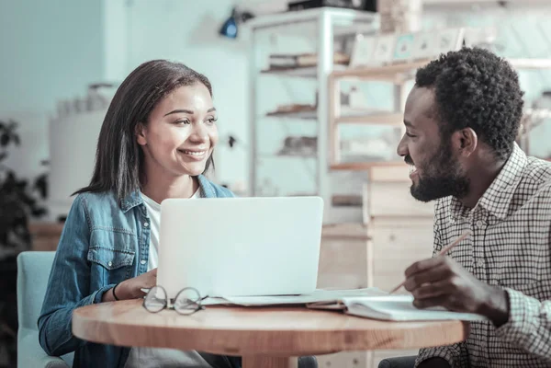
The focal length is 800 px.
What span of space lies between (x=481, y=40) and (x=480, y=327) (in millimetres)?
2363

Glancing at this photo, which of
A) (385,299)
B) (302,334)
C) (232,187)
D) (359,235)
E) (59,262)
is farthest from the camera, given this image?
(232,187)

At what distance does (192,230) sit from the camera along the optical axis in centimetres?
146

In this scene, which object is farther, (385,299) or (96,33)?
(96,33)

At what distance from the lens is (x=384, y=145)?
4.11 meters

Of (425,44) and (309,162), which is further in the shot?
(309,162)

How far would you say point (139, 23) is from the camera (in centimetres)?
629

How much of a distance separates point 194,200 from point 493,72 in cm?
65

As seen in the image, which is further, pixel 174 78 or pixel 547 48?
pixel 547 48

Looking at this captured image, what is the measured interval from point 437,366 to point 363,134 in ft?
8.62

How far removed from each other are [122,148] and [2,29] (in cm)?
417

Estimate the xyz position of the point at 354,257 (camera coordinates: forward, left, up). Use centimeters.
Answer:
(354, -35, -32)

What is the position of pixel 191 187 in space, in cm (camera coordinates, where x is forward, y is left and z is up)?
(206, 22, -1)

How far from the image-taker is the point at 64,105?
440 centimetres

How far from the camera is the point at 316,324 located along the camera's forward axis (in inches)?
50.2

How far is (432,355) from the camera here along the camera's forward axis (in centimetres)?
169

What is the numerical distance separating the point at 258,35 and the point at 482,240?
130 inches

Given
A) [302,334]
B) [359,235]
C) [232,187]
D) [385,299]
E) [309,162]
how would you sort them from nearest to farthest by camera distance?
[302,334]
[385,299]
[359,235]
[309,162]
[232,187]

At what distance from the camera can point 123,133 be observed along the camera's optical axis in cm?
198

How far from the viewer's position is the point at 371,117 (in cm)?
388

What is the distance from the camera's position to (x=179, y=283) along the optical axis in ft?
4.83

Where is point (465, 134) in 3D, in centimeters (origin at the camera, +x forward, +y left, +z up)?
(159, -38, 10)

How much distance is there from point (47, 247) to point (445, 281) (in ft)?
11.9
